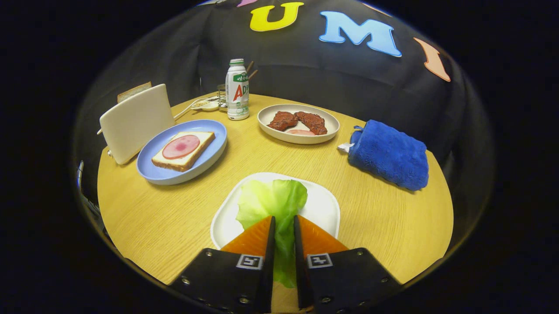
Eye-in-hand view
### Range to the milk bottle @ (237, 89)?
Around 30.4 cm

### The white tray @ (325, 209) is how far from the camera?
Around 15.9 cm

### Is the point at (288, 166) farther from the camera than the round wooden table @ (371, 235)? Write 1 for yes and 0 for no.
1

